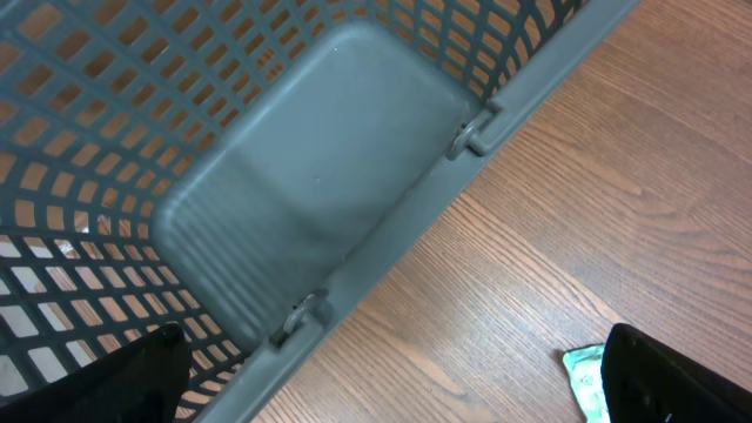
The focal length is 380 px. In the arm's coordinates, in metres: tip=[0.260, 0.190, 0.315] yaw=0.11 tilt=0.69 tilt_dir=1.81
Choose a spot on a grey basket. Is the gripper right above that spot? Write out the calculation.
Grey basket: at (247, 141)
Spot straight below the gripper: (408, 313)
Error right in the picture ≈ -0.188 m
Error up in the picture ≈ 0.195 m
Picture right, in the arm's axes = (cos(yaw), sin(yaw)) = (cos(0.11), sin(0.11)) = (0.994, 0.110)
Picture up, in the arm's axes = (-sin(yaw), cos(yaw)) = (-0.110, 0.994)
Move = error right · picture right + error up · picture up = -0.188 · (0.994, 0.110) + 0.195 · (-0.110, 0.994) = (-0.208, 0.173) m
Target = tip + move = (0.260, 0.190) + (-0.208, 0.173) = (0.052, 0.363) m
Distance to move = √((-0.208)² + 0.173²) = 0.271 m
Lined up (within 0.02 m)? 0.271 ≥ 0.02, so no
